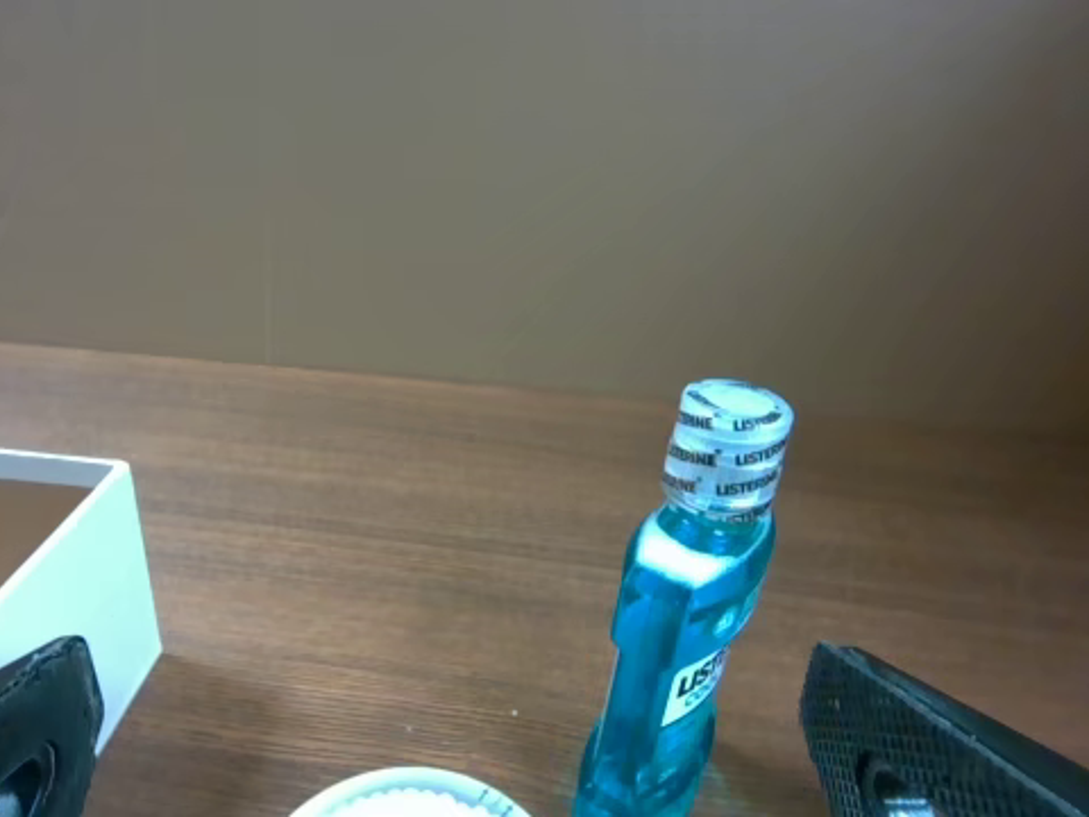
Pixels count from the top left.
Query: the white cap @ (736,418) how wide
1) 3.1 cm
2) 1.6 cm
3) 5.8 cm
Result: 1)
